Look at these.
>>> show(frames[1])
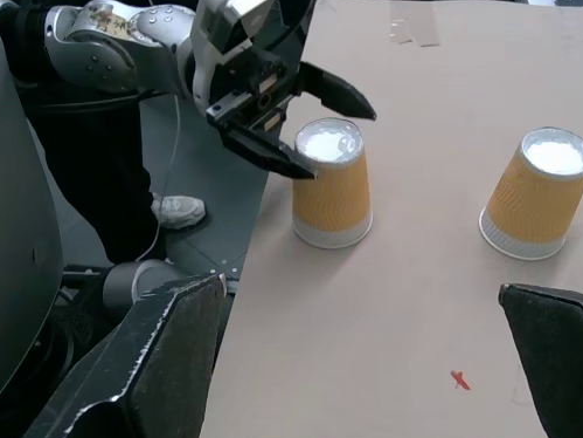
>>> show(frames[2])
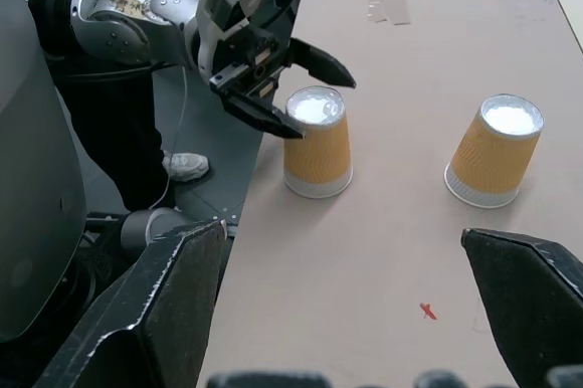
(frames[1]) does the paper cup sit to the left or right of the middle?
right

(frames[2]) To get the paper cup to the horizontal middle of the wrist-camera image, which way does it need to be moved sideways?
left

